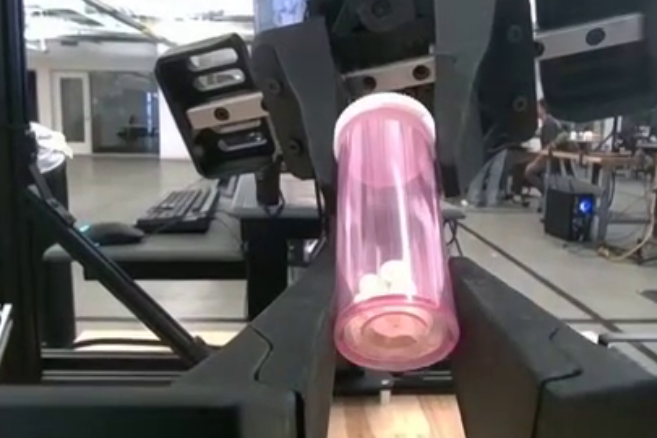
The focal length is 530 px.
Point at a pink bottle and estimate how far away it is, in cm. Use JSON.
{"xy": [396, 331], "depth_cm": 8.9}
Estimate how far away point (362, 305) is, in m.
0.09
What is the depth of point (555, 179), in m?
4.86
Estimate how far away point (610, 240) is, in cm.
454.2
